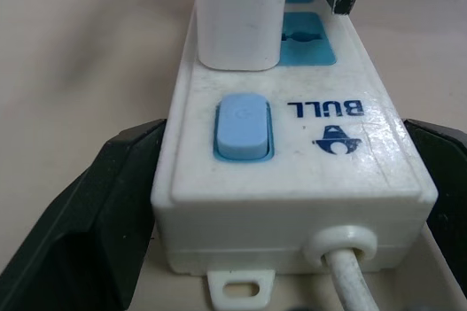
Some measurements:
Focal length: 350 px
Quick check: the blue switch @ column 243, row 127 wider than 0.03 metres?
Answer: no
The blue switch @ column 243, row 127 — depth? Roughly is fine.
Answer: 8 centimetres
